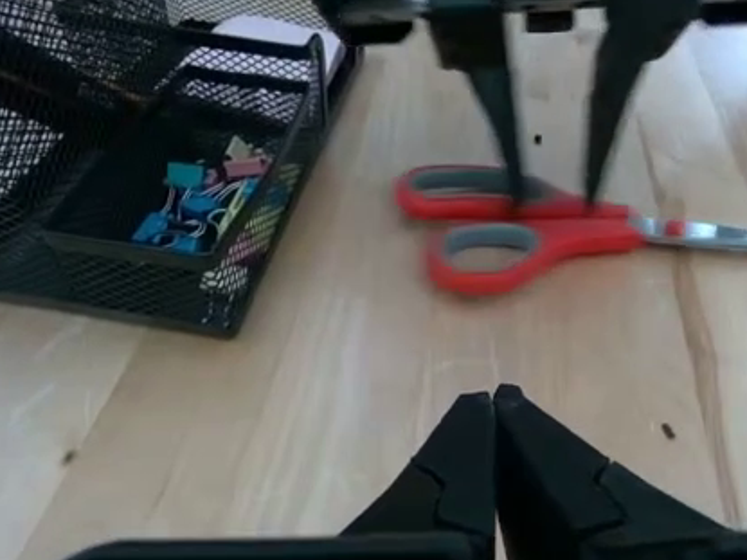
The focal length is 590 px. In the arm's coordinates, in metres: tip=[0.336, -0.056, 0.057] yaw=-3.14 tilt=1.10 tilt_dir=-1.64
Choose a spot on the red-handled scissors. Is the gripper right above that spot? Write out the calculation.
Red-handled scissors: pixel (573, 245)
Where the gripper would land: (435, 545)
Gap right in the image ≈ 0.054 m
Gap up in the image ≈ 0.119 m
Image right, in the arm's axes = (cos(yaw), sin(yaw)) = (cos(-3.14), sin(-3.14)) = (-1.000, -0.002)
Image up, in the arm's axes = (-sin(yaw), cos(yaw)) = (0.002, -1.000)
Move = gap right × image right + gap up × image up = 0.054 × (-1.000, -0.002) + 0.119 × (0.002, -1.000) = (-0.054, -0.119) m
Goal = tip + move = (0.336, -0.056) + (-0.054, -0.119) = (0.282, -0.175) m
Distance to move = √((-0.054)² + (-0.119)²) = 0.131 m
Lined up (within 0.02 m)? 0.131 ≥ 0.02, so no
